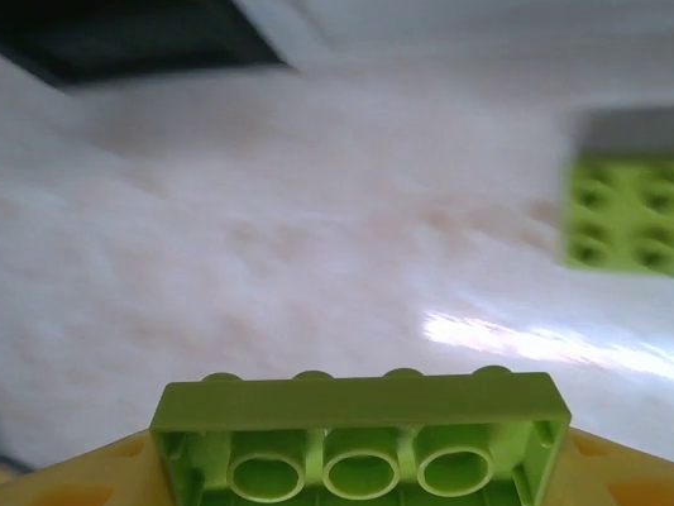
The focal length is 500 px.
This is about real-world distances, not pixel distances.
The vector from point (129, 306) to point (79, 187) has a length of 75 millimetres.
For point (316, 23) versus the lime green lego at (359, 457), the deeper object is point (316, 23).
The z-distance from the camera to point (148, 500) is 79 millimetres.
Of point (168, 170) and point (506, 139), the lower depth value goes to point (506, 139).
